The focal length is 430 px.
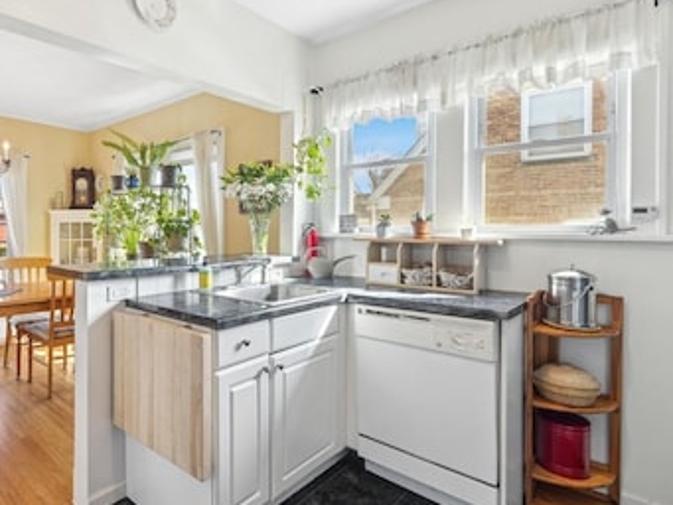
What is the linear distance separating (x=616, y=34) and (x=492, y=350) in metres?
1.45

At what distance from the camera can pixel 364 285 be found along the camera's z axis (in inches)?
104

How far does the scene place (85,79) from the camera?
303 cm

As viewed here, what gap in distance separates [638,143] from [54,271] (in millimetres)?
2640

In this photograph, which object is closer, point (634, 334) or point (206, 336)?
point (206, 336)

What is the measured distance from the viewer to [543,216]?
242cm

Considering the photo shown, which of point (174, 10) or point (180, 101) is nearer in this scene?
point (174, 10)

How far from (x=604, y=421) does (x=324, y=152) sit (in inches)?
80.0

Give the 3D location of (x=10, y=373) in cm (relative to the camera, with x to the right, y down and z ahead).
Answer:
(-270, 101, 301)

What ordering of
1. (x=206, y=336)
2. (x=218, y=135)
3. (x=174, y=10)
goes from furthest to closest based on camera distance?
1. (x=218, y=135)
2. (x=174, y=10)
3. (x=206, y=336)

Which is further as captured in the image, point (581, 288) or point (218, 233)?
point (218, 233)

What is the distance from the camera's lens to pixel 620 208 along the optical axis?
88.3 inches

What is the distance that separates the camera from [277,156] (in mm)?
3029

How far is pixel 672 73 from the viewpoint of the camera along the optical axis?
2109 mm

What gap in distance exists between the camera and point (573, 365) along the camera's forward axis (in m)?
2.33

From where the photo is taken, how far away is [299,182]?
282 cm

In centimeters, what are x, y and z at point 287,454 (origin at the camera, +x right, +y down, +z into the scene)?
(-25, 86, 187)

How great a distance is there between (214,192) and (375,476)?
91.2 inches

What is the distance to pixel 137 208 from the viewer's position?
215 centimetres

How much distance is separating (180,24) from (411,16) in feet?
4.47

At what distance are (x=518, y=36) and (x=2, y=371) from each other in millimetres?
4222

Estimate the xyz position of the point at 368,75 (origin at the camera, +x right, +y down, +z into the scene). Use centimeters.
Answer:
(13, -109, 270)

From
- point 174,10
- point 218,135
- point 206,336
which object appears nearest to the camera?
point 206,336
